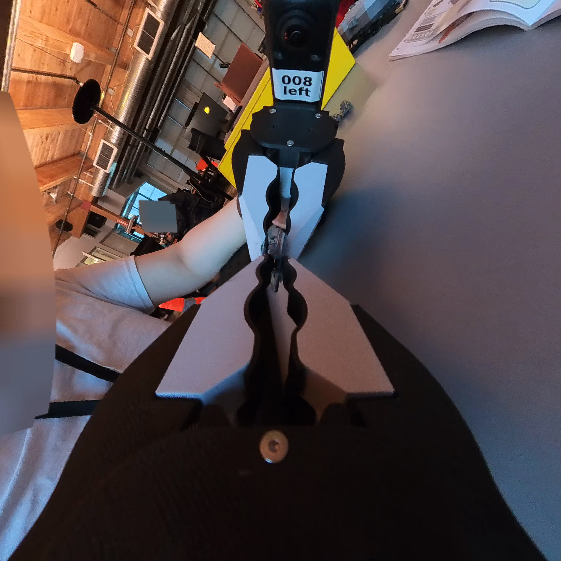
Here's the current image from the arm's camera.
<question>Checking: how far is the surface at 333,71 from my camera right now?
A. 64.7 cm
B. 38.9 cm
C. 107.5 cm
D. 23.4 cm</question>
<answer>B. 38.9 cm</answer>
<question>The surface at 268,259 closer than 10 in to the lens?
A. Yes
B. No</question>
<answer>A. Yes</answer>
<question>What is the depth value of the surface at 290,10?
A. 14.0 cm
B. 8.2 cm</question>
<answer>A. 14.0 cm</answer>
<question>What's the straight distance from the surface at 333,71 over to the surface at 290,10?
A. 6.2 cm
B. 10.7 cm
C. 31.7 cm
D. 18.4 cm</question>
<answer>C. 31.7 cm</answer>
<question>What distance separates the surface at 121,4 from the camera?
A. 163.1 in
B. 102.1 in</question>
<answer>A. 163.1 in</answer>
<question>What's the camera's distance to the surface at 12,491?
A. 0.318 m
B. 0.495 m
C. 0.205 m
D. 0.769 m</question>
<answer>C. 0.205 m</answer>
